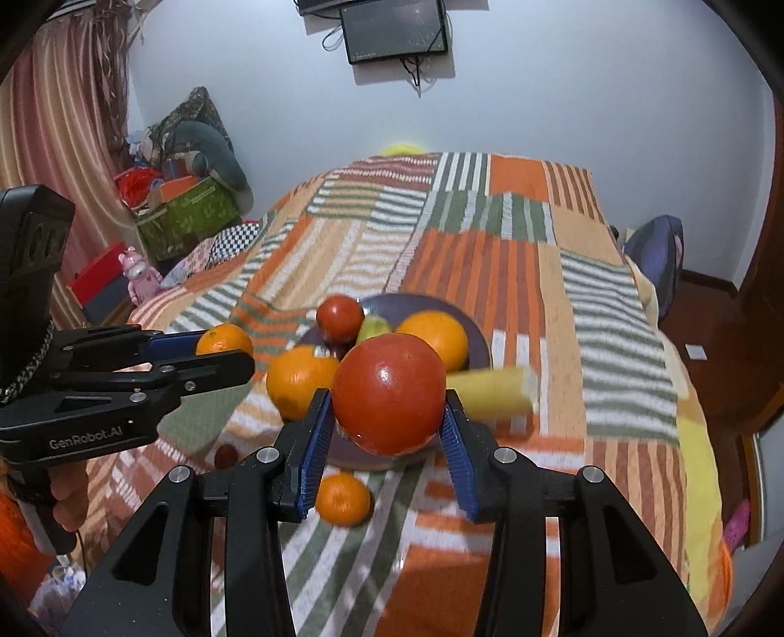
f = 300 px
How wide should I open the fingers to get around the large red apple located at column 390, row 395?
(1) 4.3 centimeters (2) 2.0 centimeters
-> 1
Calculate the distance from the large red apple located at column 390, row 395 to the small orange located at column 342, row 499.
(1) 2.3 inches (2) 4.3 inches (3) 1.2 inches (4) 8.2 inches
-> 2
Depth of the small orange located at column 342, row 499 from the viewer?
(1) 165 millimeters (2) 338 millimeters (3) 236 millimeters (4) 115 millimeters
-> 1
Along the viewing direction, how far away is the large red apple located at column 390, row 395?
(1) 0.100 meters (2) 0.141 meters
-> 1
